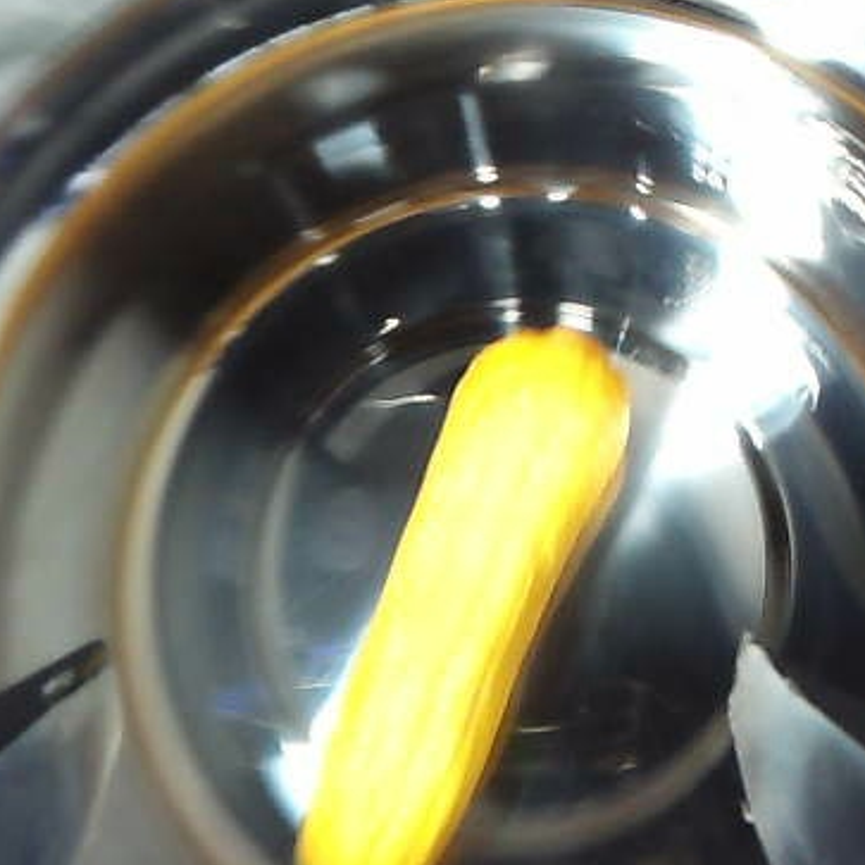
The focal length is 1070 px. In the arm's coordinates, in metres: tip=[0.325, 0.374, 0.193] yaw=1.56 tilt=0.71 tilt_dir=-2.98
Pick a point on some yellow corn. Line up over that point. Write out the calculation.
Yellow corn: at (468, 608)
Going straight down, the gripper lands at: (484, 727)
Offset right in the picture ≈ -0.002 m
Offset up in the picture ≈ 0.023 m
Picture right, in the arm's axes = (cos(yaw), sin(yaw)) = (cos(1.56), sin(1.56)) = (0.011, 1.000)
Picture up, in the arm's axes = (-sin(yaw), cos(yaw)) = (-1.000, 0.011)
Move = offset right × picture right + offset up × picture up = -0.002 × (0.011, 1.000) + 0.023 × (-1.000, 0.011) = (-0.023, -0.002) m
New position = tip + move = (0.325, 0.374) + (-0.023, -0.002) = (0.302, 0.372) m
Distance to move = √((-0.023)² + (-0.002)²) = 0.023 m
Already lined up (within 0.02 m)? 0.023 ≥ 0.02, so no
